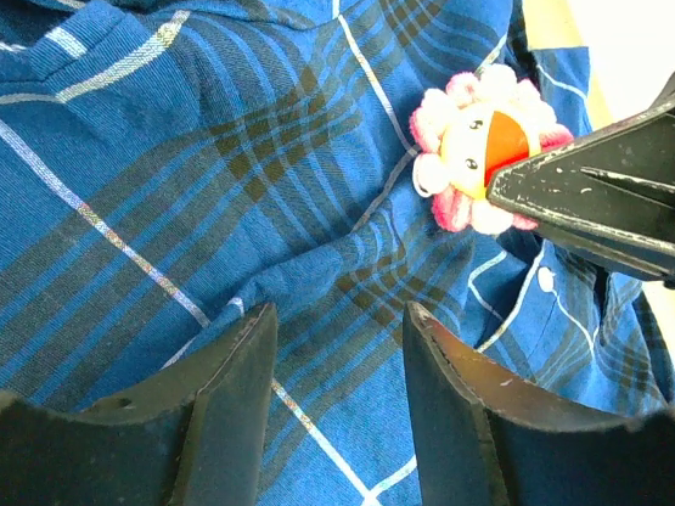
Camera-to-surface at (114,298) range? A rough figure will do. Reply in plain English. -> The surface at (114,298) lies at roughly 12 cm from the camera.
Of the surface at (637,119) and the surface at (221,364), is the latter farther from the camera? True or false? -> False
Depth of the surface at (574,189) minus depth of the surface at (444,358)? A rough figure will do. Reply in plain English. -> Along the optical axis, the surface at (574,189) is offset behind the surface at (444,358) by 8 cm.
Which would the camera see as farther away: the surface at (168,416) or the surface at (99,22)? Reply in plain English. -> Of the surface at (168,416) and the surface at (99,22), the camera is farther from the surface at (99,22).
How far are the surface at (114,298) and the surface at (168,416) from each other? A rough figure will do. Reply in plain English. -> Between the surface at (114,298) and the surface at (168,416), the distance is 7 cm.
